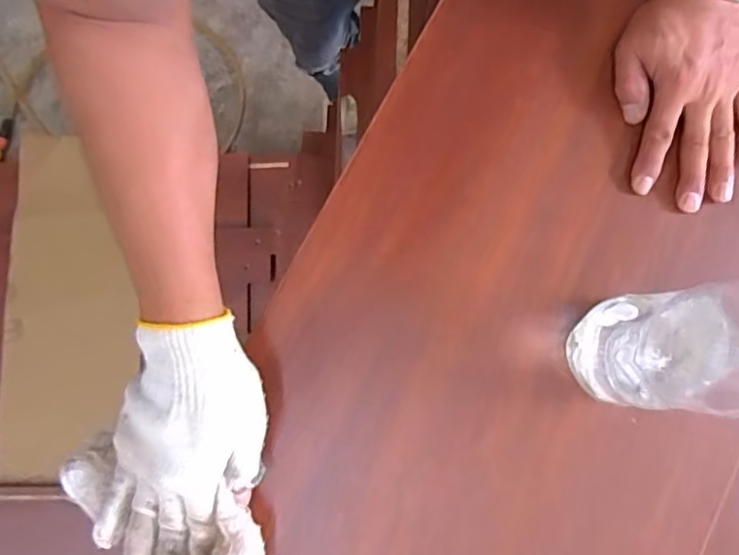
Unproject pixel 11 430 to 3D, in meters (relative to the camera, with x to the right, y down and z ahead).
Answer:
(-0.695, 0.293, 1.164)

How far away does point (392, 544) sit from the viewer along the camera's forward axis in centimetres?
43.2

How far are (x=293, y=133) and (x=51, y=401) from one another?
79.3 centimetres

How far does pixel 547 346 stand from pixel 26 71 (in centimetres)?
146.2

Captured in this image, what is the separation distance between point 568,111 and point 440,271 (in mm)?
172

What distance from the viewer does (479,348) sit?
447 millimetres

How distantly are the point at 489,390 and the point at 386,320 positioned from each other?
95mm

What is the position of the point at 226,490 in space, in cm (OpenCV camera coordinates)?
(-9.7, 14.4, 40.7)

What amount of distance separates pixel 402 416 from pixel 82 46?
1.094 ft

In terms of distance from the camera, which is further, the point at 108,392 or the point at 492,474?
the point at 108,392

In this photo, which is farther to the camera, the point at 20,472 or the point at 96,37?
the point at 20,472

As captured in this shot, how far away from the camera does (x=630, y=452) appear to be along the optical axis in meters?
0.439

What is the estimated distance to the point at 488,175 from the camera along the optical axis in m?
0.464

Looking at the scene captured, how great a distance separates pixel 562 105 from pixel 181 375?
360mm

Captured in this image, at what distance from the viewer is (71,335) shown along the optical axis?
48.32 inches

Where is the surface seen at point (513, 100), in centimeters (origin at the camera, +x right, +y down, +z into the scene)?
(12.0, -14.7, 46.9)

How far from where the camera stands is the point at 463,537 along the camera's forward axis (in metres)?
0.434

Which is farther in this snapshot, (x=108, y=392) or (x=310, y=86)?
(x=310, y=86)

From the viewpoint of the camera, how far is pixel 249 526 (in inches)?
16.12

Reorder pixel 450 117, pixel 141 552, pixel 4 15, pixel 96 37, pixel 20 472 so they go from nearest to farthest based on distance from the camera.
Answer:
pixel 96 37 < pixel 141 552 < pixel 450 117 < pixel 20 472 < pixel 4 15

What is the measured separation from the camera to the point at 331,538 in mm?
434

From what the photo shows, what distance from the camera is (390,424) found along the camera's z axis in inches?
17.33

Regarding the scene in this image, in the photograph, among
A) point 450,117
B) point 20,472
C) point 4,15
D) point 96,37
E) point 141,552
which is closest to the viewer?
point 96,37
